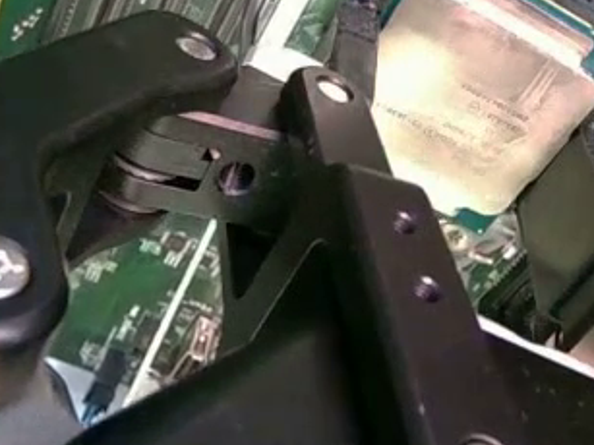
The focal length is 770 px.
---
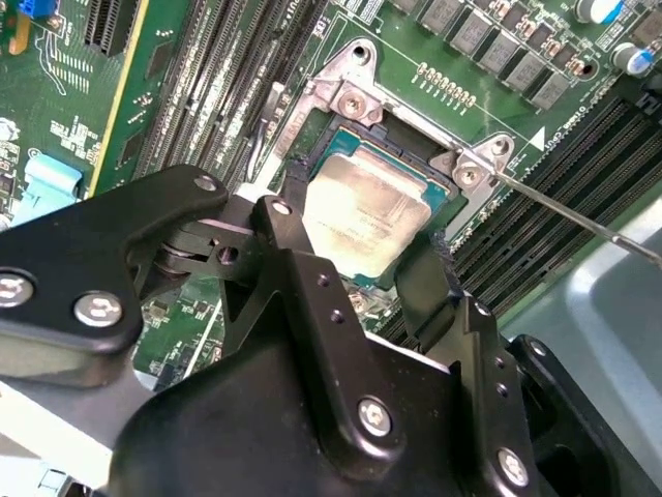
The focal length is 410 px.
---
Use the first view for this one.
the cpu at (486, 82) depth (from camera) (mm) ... 137
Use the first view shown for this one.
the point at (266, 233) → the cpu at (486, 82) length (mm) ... 54
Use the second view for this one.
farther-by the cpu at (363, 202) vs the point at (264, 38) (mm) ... 23
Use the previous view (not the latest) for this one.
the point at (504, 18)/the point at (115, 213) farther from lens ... point at (504, 18)
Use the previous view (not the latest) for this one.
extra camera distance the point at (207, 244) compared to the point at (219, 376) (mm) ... 131
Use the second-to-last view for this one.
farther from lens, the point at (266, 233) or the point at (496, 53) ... point at (496, 53)
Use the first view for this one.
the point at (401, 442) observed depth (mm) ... 64
